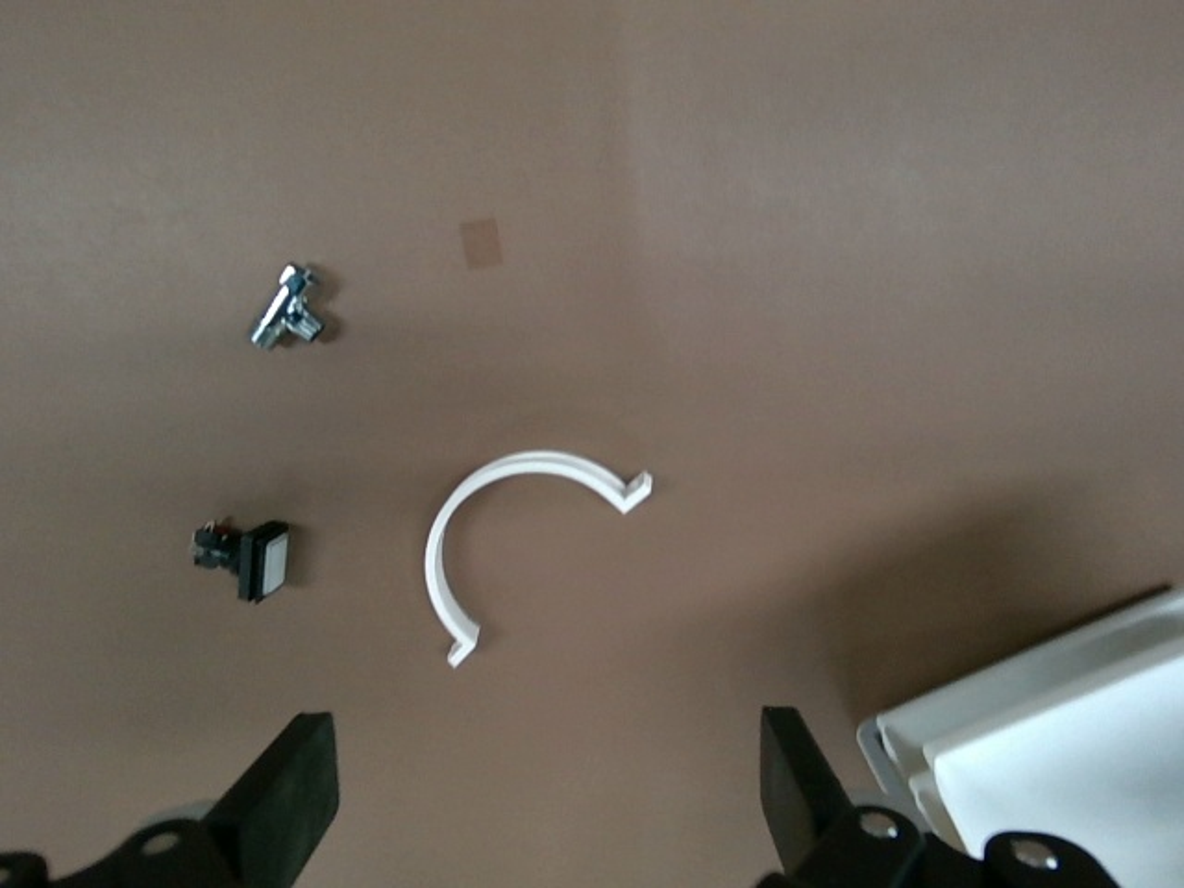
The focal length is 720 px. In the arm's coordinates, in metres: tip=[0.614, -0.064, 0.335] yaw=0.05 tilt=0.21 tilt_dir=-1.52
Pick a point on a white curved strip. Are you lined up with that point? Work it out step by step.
White curved strip: pixel (561, 463)
Where the gripper would land: (581, 397)
Error right in the image ≈ -0.015 m
Error up in the image ≈ -0.042 m
Image right, in the arm's axes = (cos(yaw), sin(yaw)) = (cos(0.05), sin(0.05)) = (0.999, 0.050)
Image up, in the arm's axes = (-sin(yaw), cos(yaw)) = (-0.050, 0.999)
Move = error right * image right + error up * image up = -0.015 * (0.999, 0.050) + (-0.042) * (-0.050, 0.999) = (-0.013, -0.043) m
Target = tip + move = (0.614, -0.064) + (-0.013, -0.043) = (0.601, -0.107) m
Length of the move = sqrt((-0.013)^2 + (-0.043)^2) = 0.045 m
Lined up (within 0.02 m)? 0.045 >= 0.02, so no
